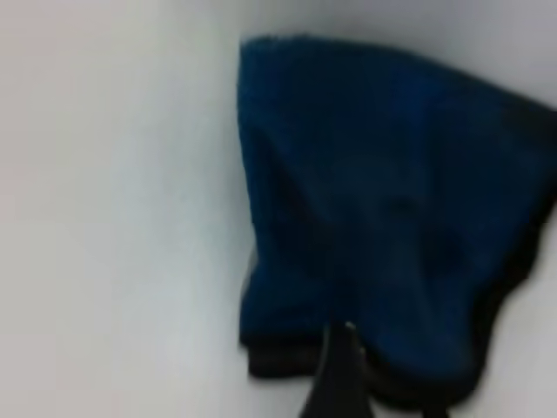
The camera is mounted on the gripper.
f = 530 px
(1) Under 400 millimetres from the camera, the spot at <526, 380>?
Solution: Yes
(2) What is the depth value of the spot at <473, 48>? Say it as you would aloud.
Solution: One hundred seventy millimetres
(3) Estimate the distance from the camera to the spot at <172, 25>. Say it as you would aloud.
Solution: One hundred fifty-six millimetres
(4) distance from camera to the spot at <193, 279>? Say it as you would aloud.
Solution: One hundred ninety-seven millimetres
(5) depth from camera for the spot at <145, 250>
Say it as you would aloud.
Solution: One hundred eighty-nine millimetres
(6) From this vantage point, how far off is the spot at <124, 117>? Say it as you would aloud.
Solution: One hundred sixty-seven millimetres
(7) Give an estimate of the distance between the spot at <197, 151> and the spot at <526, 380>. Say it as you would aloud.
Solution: One hundred seventy-three millimetres
